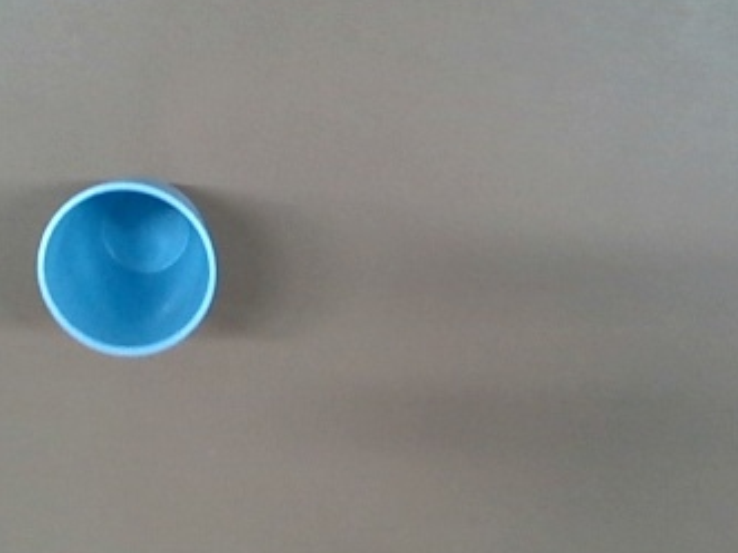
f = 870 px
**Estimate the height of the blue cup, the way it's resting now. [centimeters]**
about 7.5 centimeters

